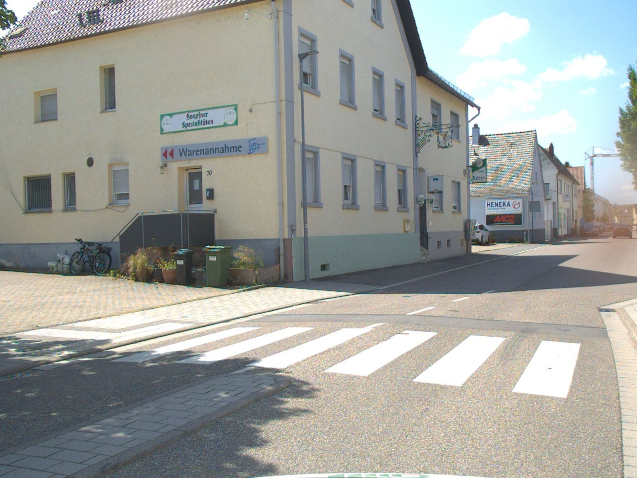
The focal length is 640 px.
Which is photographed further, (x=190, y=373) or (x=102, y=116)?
(x=102, y=116)

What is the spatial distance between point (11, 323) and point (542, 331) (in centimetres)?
929

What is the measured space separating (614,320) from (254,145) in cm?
1160

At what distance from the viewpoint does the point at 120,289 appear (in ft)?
57.3

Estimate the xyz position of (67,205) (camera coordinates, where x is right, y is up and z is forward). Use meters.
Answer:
(-8.81, 1.14, 23.01)

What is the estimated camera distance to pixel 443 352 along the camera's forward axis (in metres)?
7.86

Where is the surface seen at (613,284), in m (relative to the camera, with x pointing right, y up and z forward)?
(7.65, -1.11, 16.38)

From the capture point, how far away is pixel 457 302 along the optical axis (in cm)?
1291

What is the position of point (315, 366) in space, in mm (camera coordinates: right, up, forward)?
(-28, -1336, 7079)

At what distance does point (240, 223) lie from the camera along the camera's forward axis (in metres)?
19.3

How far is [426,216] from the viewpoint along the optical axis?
1155 inches

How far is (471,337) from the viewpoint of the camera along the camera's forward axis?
8867 millimetres

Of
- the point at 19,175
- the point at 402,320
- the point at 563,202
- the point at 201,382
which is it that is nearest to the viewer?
the point at 201,382

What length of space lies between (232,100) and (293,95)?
1915 millimetres

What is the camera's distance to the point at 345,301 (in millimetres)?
14413

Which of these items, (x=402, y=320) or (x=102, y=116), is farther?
(x=102, y=116)

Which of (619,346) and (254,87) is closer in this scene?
(619,346)

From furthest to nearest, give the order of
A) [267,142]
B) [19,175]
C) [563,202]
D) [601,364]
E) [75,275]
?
[563,202] → [19,175] → [75,275] → [267,142] → [601,364]

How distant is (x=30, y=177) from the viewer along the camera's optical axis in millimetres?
23898

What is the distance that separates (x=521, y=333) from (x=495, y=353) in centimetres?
147

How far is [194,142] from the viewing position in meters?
20.1

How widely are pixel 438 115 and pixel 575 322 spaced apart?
73.6ft

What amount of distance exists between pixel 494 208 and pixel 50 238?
38885mm
